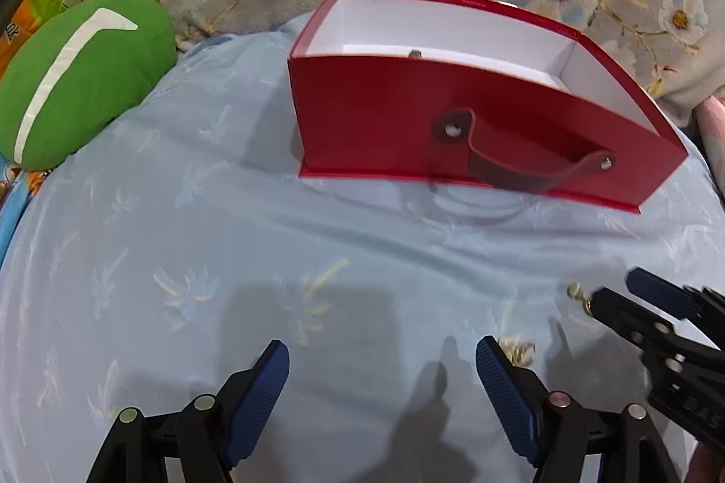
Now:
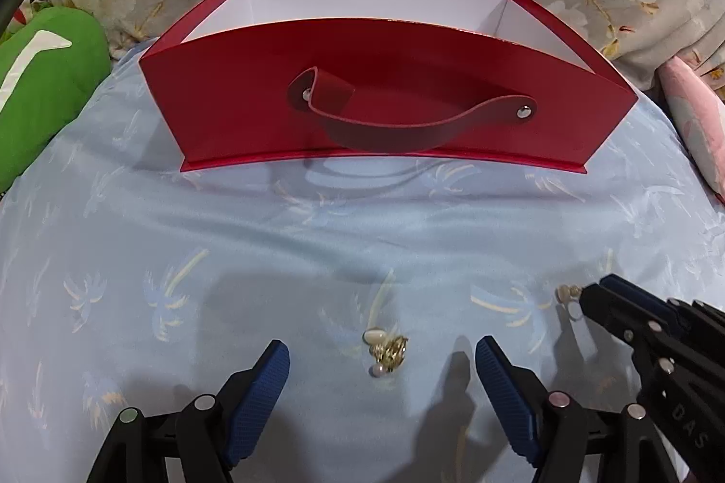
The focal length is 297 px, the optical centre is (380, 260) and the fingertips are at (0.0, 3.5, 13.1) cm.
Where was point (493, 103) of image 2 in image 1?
[590, 158]
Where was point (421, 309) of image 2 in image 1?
[537, 322]
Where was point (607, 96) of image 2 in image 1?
[666, 155]
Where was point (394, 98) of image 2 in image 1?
[516, 143]
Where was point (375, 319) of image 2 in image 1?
[506, 329]
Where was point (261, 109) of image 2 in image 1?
[403, 134]
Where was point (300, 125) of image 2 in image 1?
[432, 153]
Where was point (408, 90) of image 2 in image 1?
[530, 139]
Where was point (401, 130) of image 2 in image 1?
[531, 175]
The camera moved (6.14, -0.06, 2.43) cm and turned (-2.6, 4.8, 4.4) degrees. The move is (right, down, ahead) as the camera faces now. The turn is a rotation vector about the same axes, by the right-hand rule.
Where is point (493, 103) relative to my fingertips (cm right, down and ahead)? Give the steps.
Same point in image 1: (590, 158)
Lens distortion: too large to triangulate
Depth by eye ≈ 14.2 cm
Right of the camera ≈ 6.4 cm
Down from the camera ≈ -8.9 cm
Offset = (right, down, depth) − fingertips = (6.4, -8.9, 14.2) − (0.0, 3.5, 13.1) = (6.4, -12.4, 1.1) cm
Is that point where the fingertips would close? no
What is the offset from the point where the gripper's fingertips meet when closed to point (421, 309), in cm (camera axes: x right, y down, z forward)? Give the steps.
Same point in image 1: (537, 322)
Lens distortion: too large to triangulate
Depth by eye ≈ 13.8 cm
Right of the camera = (x − centre x) × depth ÷ focal length = (421 − 380) × 13.8 ÷ 297 = 1.9 cm
Down from the camera = (y − centre y) × depth ÷ focal length = (309 − 260) × 13.8 ÷ 297 = 2.3 cm
Offset = (right, down, depth) − fingertips = (1.9, 2.3, 13.8) − (0.0, 3.5, 13.1) = (1.9, -1.2, 0.7) cm
Is that point where the fingertips would close? maybe
